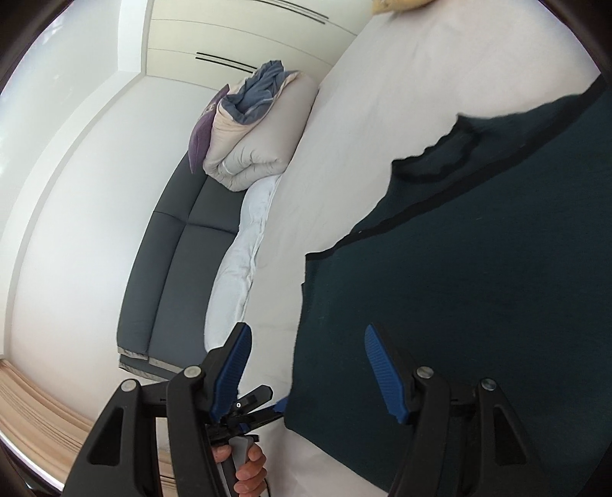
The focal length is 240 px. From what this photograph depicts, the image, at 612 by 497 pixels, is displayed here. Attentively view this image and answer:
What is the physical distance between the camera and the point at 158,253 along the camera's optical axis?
3.833 feet

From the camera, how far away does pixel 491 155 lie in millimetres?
126

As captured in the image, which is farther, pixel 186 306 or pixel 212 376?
pixel 186 306

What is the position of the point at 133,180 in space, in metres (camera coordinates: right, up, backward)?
(-1.326, 0.633, -1.354)

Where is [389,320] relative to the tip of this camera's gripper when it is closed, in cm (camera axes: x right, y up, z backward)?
(6.6, -1.0, -4.9)

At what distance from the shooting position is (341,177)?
1.351 feet

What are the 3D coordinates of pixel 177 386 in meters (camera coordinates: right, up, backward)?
(-0.044, -0.042, -0.063)

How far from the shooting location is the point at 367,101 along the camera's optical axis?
0.40 meters

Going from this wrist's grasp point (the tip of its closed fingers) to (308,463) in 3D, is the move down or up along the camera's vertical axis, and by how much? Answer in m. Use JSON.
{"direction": "down", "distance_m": 0.202}

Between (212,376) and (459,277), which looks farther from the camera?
(459,277)

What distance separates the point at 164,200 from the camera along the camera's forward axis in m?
1.26

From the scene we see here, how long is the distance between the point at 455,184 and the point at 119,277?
176.1cm

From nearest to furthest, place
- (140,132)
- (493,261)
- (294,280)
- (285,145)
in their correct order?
(493,261), (294,280), (285,145), (140,132)

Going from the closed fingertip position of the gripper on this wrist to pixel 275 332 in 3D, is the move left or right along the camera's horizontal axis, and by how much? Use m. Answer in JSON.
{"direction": "left", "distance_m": 0.069}

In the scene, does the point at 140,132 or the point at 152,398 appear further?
the point at 140,132

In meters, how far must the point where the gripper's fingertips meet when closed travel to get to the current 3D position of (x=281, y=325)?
0.35

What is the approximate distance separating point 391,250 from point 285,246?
1.400 ft

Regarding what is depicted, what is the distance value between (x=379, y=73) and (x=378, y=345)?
0.55 m

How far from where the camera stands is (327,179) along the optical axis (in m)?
0.47

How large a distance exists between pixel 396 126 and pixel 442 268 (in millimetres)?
241

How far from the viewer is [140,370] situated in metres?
0.98

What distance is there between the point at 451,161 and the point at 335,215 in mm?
235

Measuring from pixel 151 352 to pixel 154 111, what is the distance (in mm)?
2023

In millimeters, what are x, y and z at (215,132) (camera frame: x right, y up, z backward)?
(-420, 601, -906)

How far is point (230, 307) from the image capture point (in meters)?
0.89

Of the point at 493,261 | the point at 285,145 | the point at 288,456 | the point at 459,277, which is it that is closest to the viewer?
the point at 493,261

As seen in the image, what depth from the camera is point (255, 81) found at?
0.88m
